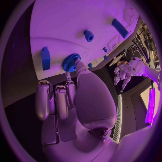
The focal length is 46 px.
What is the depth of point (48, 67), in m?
0.063
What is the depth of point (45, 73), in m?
0.104
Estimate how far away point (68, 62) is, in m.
0.116
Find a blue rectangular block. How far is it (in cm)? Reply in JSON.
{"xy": [45, 57], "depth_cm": 5.0}
